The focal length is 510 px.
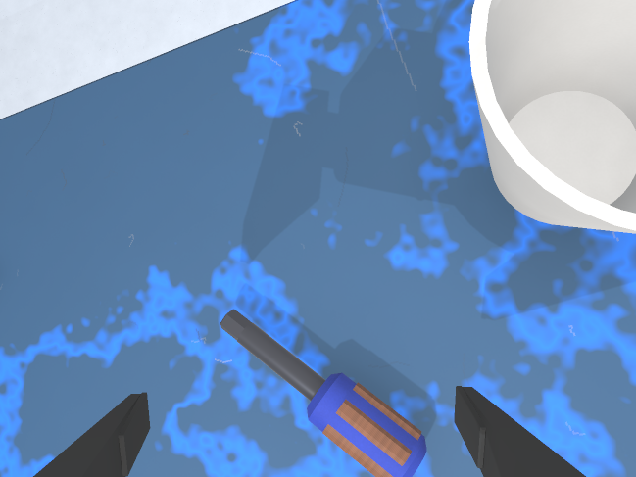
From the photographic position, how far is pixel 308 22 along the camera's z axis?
22.4cm

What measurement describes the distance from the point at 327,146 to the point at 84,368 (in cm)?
15.4

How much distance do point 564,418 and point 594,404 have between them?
0.01 metres

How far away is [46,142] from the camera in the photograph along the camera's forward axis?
0.836ft

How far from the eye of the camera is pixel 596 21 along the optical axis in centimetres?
14.8

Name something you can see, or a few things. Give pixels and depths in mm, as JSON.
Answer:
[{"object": "screwdriver", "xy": [341, 408], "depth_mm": 187}, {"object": "cup", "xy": [570, 91], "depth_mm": 192}]

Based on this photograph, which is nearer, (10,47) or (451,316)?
(451,316)

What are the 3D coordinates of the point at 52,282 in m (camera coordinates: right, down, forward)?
(-0.130, 0.022, 0.249)

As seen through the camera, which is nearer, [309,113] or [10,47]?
[309,113]

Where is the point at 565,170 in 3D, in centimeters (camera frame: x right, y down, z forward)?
(9.1, -2.5, 19.1)

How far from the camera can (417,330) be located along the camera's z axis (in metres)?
0.20

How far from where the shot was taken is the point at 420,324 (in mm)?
204

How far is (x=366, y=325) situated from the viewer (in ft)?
0.69

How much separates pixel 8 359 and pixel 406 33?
24.3 cm

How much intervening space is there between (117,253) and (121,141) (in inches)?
2.12

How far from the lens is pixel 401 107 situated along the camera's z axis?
211 mm

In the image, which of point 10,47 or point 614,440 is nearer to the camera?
point 614,440

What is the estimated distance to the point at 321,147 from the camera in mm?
219
